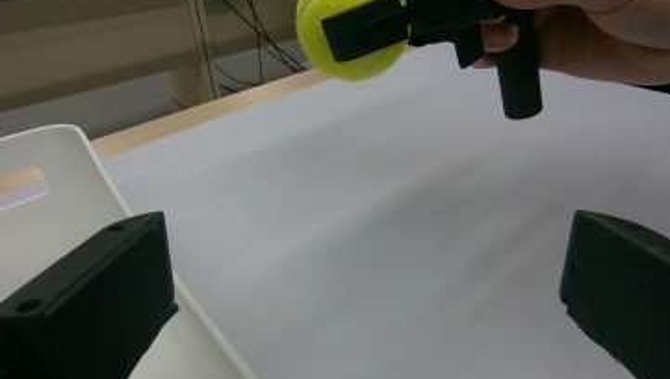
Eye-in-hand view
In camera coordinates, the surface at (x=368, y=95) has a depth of 21.1 inches.
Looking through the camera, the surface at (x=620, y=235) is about 2.9 inches away.
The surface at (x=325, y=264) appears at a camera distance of 11.3 inches.
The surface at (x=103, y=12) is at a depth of 53.7 inches.
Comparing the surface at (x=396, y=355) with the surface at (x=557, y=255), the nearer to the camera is the surface at (x=396, y=355).
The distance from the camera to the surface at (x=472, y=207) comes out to 13.4 inches.
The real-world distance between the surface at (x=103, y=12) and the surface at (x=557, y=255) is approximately 61.9 inches.
